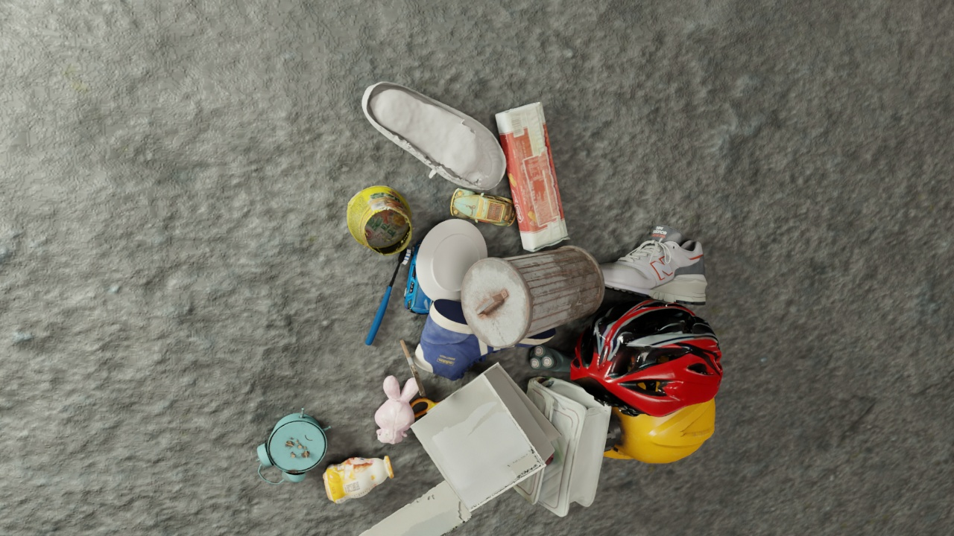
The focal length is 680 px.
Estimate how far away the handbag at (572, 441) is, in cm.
114.3
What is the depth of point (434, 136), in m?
0.972
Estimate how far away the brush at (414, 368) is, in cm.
104.0
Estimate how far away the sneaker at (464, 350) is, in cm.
109.9
